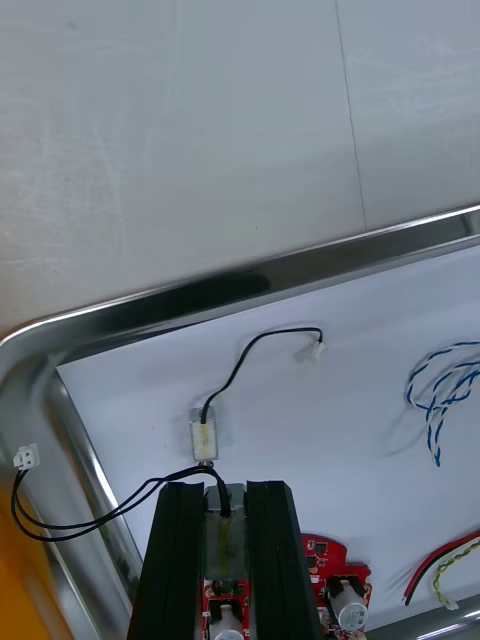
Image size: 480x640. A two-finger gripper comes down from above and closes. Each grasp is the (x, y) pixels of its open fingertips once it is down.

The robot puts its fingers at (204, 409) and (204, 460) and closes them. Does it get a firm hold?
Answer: No

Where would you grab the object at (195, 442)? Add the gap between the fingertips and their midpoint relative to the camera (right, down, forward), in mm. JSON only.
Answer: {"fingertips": [[161, 427], [242, 444]], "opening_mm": 37, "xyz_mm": [-12, 56, 174]}

